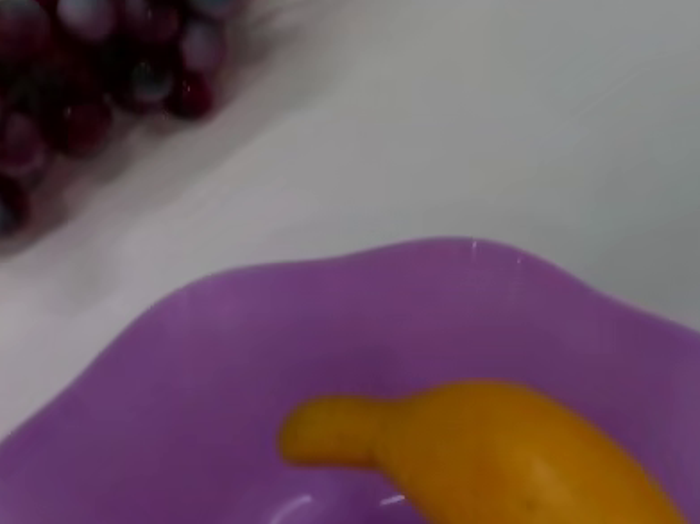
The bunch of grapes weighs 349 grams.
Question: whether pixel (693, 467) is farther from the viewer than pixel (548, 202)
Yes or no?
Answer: No.

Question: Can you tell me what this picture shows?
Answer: It is a close view of a yellow-orange, banana-like object in a wavy-edged purple dish, with dark grapes nearby on a pale surface.

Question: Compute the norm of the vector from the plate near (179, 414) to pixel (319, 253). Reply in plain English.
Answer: Approximately 0.076 metres.

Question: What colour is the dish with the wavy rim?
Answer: Purple

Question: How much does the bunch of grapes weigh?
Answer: The bunch of grapes weighs 349 grams.

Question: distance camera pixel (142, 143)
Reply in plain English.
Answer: Its depth is about 0.360 metres.

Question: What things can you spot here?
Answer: There is a bunch of dark grapes, a wavy-edged purple dish and a yellow-orange object with a narrow end, all on a pale surface.

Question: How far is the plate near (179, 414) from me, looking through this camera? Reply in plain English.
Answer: Approximately 0.277 metres.

